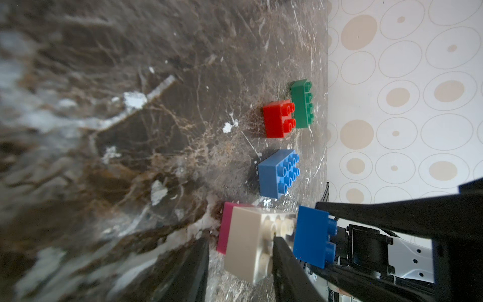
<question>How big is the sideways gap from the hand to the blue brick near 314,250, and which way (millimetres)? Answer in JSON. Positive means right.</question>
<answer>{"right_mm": 48}</answer>
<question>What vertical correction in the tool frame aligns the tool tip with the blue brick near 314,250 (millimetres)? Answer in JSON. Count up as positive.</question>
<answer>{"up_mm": -13}</answer>
